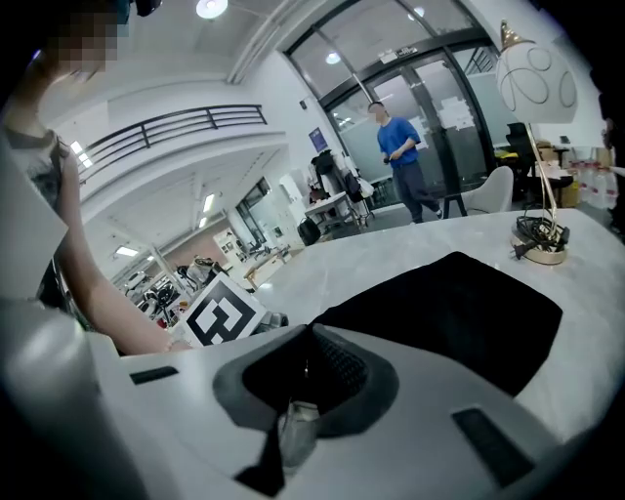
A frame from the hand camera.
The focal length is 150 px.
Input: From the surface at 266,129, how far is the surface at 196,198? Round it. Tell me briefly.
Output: ~2.5 meters
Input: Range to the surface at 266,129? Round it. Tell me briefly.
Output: Looks like 2.5 meters.
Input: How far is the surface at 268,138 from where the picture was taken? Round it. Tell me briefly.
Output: Estimated at 2.6 meters.
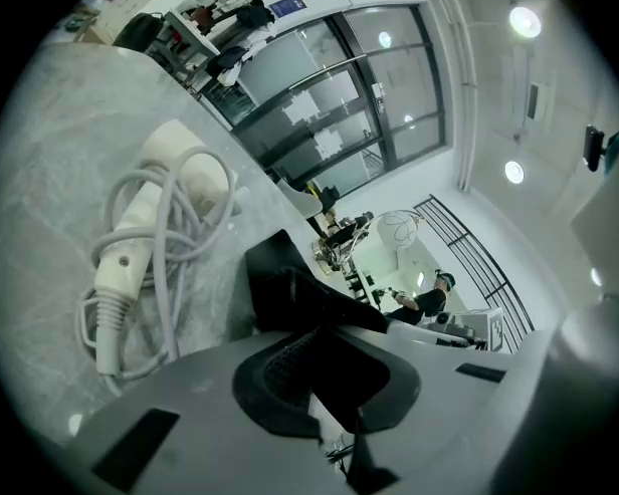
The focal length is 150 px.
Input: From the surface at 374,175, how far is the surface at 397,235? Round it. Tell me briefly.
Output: ~3.7 meters
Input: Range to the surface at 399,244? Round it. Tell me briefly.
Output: Looks like 0.4 meters.
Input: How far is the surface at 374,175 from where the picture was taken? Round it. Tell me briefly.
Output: Estimated at 3.4 meters.
